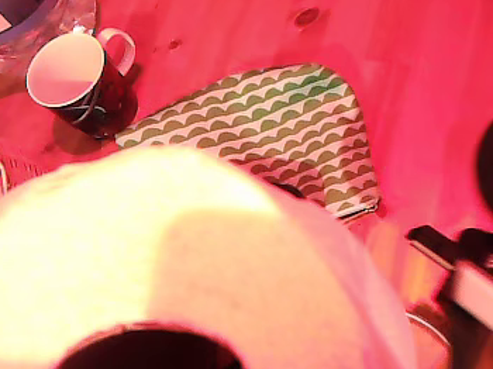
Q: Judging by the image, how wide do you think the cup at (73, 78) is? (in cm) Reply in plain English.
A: Side to side, the width of the cup at (73, 78) is about 9.7 centimetres.
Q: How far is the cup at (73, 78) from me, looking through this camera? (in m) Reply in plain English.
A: The cup at (73, 78) lies at roughly 0.618 metres from the camera.
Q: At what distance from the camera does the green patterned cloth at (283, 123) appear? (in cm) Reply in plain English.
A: Measured from the camera, the green patterned cloth at (283, 123) is 58.2 centimetres away.
